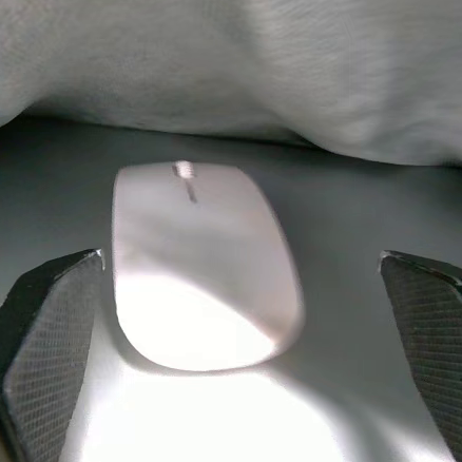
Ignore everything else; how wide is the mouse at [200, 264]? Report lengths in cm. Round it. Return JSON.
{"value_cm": 6}
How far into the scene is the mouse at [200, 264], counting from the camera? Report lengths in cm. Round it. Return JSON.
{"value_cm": 12}
